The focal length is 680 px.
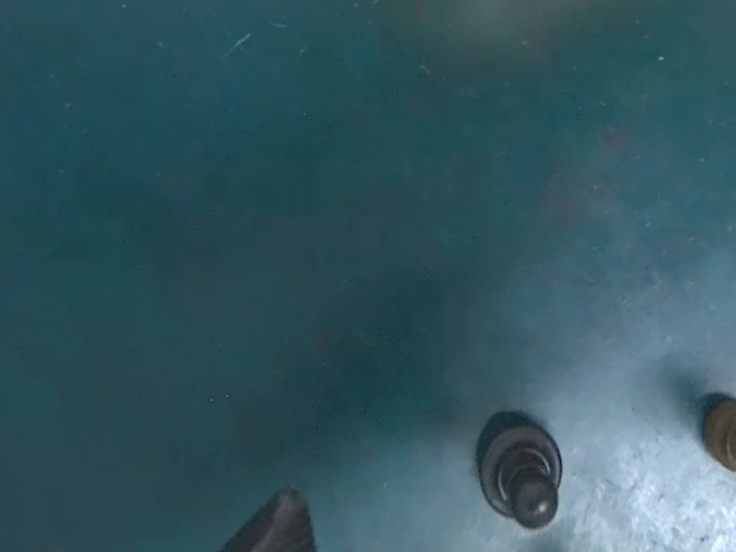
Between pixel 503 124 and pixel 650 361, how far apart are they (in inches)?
2.84

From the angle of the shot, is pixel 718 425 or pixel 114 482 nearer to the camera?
pixel 718 425

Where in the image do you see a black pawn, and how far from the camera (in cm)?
[520,473], 15.8 cm

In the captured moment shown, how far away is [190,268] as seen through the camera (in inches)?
7.38

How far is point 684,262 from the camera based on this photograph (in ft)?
0.570

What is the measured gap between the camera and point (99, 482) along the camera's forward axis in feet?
0.618

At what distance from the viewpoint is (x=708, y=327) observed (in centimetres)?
17.3

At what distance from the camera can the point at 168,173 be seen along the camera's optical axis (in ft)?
0.618

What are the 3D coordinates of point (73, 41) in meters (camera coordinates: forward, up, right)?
(0.191, 0.056, -0.070)

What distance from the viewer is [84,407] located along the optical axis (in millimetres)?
189

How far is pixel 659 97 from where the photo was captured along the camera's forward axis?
0.573 ft

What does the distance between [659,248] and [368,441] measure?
0.290 feet

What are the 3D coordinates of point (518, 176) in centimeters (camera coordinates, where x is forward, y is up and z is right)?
(17.9, 2.5, 4.0)

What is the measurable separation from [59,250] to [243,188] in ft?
0.141

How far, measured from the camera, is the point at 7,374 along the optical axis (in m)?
0.191

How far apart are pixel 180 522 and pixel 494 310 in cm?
8.5
